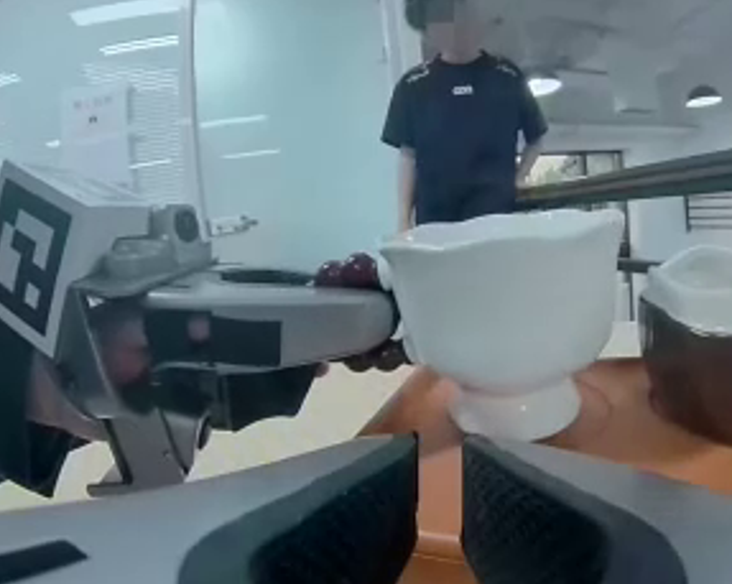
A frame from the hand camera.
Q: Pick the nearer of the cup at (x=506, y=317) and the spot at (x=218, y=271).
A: the cup at (x=506, y=317)
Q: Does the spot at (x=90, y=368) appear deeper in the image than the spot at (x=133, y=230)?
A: no
